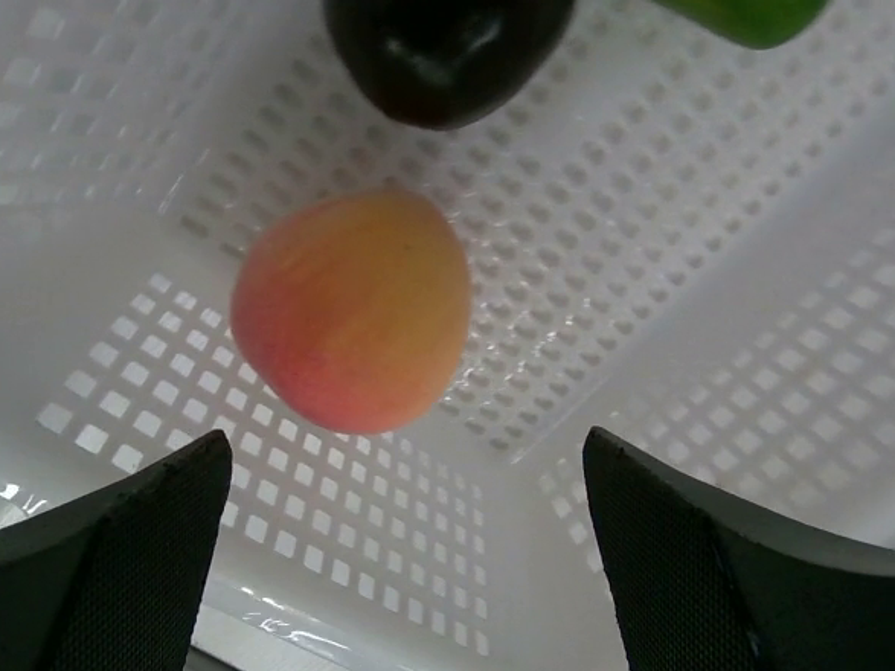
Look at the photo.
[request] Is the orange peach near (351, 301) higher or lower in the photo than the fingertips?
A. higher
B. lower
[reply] A
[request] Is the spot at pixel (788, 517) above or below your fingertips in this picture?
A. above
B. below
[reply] B
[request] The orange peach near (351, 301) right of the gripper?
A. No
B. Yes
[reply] A
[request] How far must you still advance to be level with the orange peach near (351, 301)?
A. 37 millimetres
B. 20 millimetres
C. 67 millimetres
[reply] A
